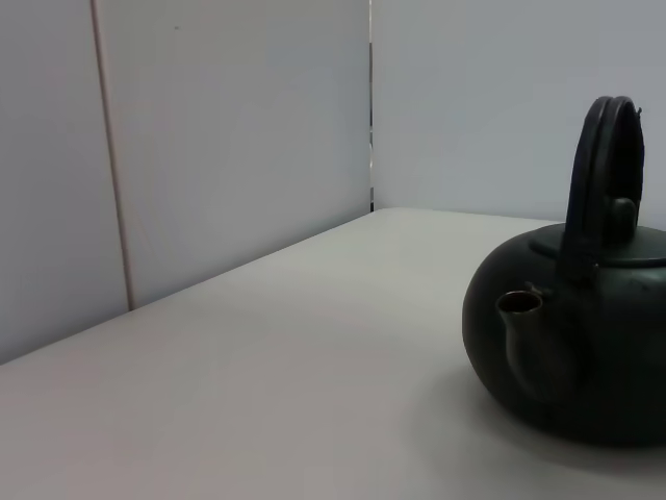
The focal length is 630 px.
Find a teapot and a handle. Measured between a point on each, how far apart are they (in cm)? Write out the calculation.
Teapot: pixel (565, 306), depth ≈ 26.6 cm
Handle: pixel (607, 179), depth ≈ 26.9 cm
Gap in the image plane ≈ 5.6 cm
Depth gap = 26.9 − 26.6 = 0.3 cm
Total distance = √(gap in the image plane² + depth gap²) = √(5.6² + 0.3²) = 5.6 cm
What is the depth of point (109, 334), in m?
0.448
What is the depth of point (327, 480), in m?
0.279
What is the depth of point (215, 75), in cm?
54.5
